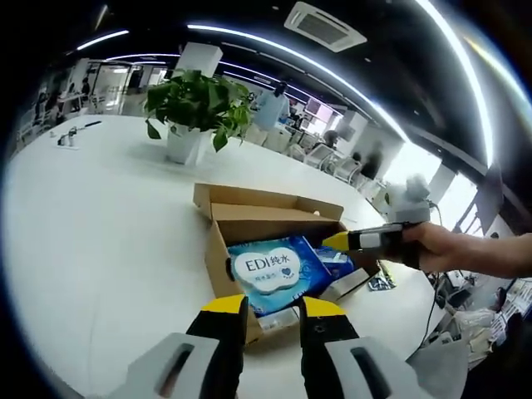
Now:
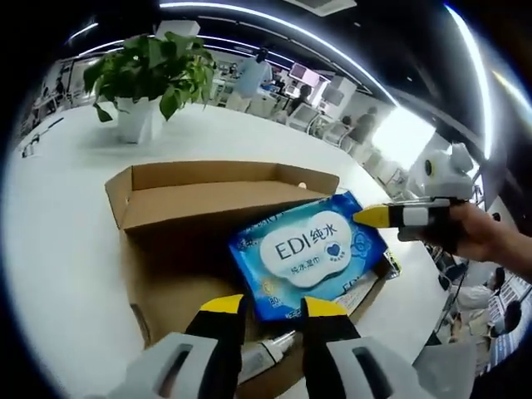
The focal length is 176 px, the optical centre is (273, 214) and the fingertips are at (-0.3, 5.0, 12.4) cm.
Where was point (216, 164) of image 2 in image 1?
[256, 192]
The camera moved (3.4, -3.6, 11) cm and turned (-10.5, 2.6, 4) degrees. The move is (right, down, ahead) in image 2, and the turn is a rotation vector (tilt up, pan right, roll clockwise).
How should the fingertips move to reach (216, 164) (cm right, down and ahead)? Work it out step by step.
In image 1: (256, 192)
Lens distortion: too large to triangulate
Estimated depth: about 29.0 cm
Right of the camera: about -10.1 cm
Down from the camera: about -8.9 cm
From the fingertips = (right, down, depth) - fingertips = (-10.1, -8.9, 29.0) - (-0.3, 5.0, 12.4) = (-9.8, -13.9, 16.6) cm
Between the fingers? no
